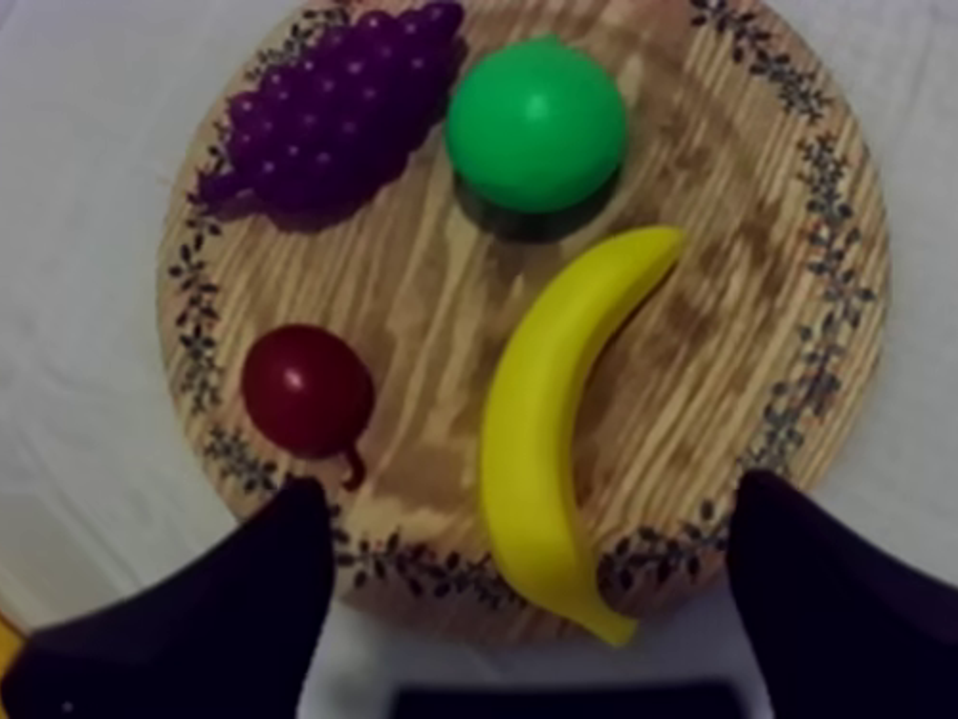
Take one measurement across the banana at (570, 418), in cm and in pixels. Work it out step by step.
Physical size ≈ 13.8 cm
Opposite edges: (548, 610), (591, 250)
Size in pixels = √((591 - 548)² + (610 - 250)²) = 363 px
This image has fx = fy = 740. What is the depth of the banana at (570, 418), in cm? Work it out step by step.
Distance = focal length × physical size / size in pixels = 740 × 13.8 / 363 = 28.1 cm
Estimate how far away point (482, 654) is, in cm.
29.6
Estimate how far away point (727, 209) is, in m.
0.302
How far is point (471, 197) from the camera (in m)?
0.328
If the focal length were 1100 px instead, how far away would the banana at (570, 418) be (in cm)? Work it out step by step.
Distance = focal length × physical size / size in pixels = 1100 × 13.8 / 363 = 41.8 cm
